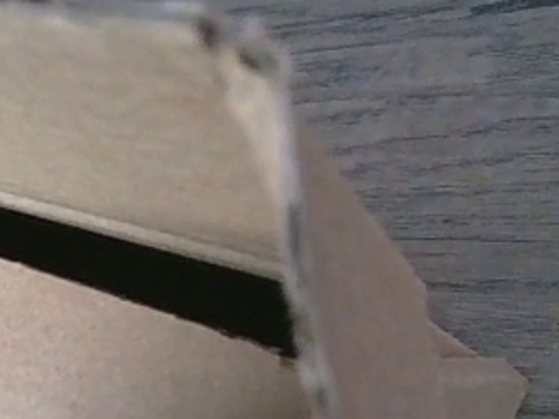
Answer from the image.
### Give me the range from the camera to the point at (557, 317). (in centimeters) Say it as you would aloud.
Sixteen centimetres.

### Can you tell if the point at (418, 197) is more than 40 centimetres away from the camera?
No.

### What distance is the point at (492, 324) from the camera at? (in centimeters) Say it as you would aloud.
Sixteen centimetres.

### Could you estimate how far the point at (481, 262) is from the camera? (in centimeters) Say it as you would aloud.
Seventeen centimetres.

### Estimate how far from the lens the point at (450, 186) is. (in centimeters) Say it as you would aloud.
Seventeen centimetres.

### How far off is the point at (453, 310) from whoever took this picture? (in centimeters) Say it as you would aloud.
Seventeen centimetres.

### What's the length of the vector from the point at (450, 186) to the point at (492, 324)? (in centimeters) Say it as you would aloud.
Three centimetres.

